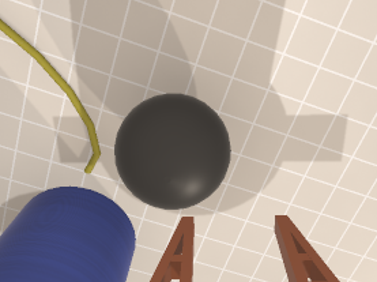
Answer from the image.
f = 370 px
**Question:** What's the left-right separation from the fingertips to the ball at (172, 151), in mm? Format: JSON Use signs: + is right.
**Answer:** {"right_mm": -23}

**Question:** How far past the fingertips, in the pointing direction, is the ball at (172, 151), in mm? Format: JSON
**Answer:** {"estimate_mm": 23}

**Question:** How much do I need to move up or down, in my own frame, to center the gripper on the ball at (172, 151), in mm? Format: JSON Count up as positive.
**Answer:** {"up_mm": 17}

